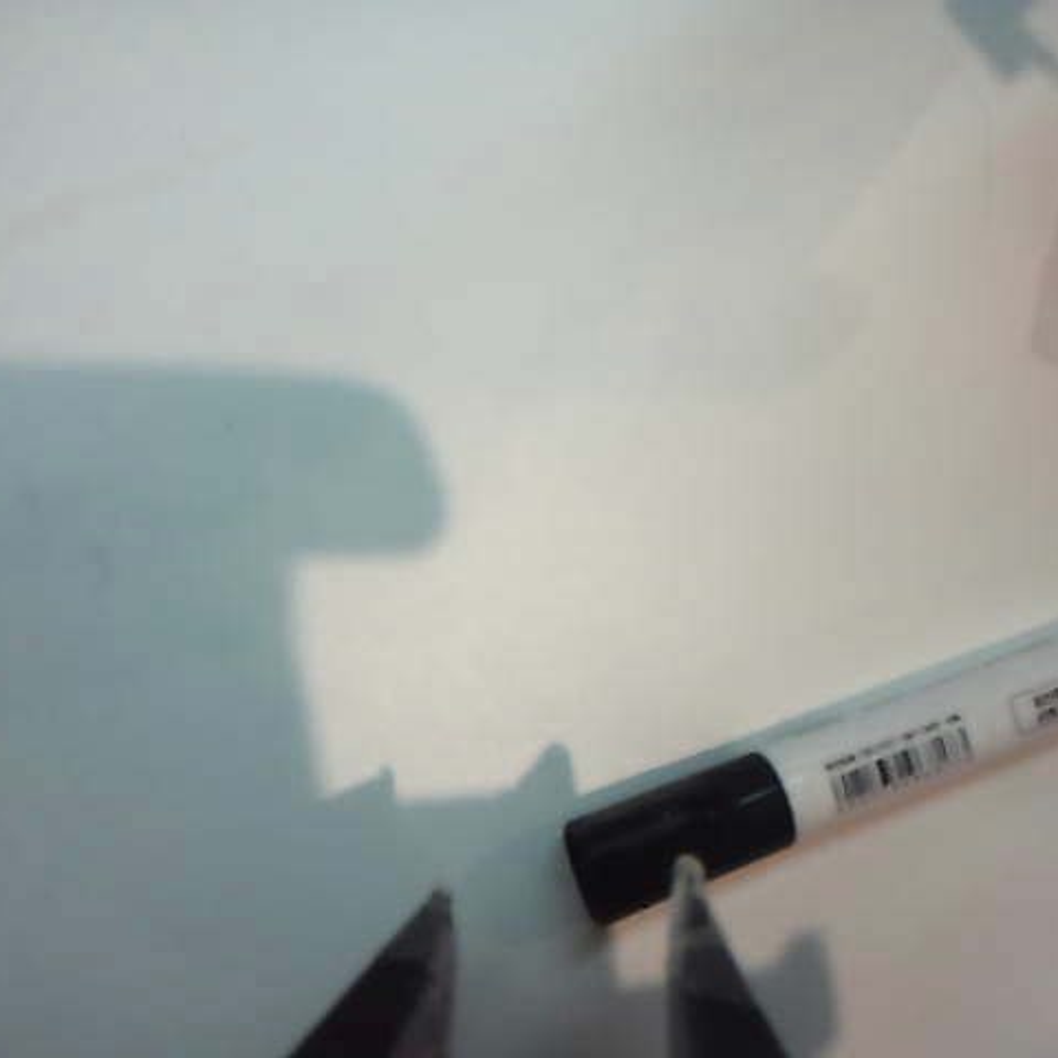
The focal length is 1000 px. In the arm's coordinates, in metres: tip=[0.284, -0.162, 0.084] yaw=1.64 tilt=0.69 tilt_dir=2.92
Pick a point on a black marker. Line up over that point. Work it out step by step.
Black marker: pixel (940, 746)
Spot straight below the gripper: (510, 840)
Offset right in the picture: about 0.063 m
Offset up in the picture: about 0.015 m
Picture right, in the arm's axes = (cos(yaw), sin(yaw)) = (cos(1.64), sin(1.64)) = (-0.069, 0.998)
Picture up, in the arm's axes = (-sin(yaw), cos(yaw)) = (-0.998, -0.069)
Move = offset right * picture right + offset up * picture up = 0.063 * (-0.069, 0.998) + 0.015 * (-0.998, -0.069) = (-0.019, 0.062) m
Goal = tip + move = (0.284, -0.162) + (-0.019, 0.062) = (0.265, -0.100) m
Distance to move = sqrt((-0.019)^2 + 0.062^2) = 0.065 m
Lined up to begin with (within 0.02 m)? 0.065 >= 0.02, so no
